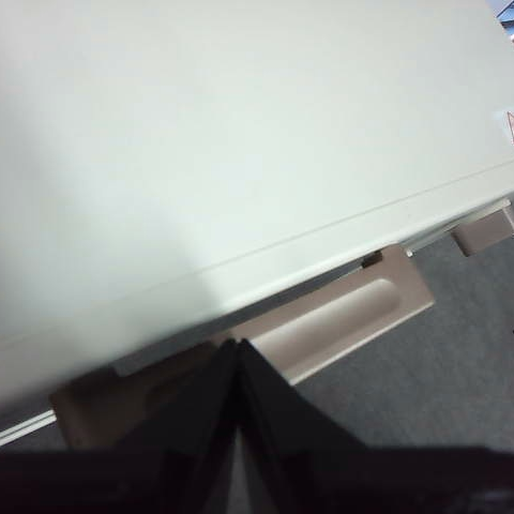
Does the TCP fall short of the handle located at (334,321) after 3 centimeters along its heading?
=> yes
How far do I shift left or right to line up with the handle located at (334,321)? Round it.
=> Close to 3 centimeters right.
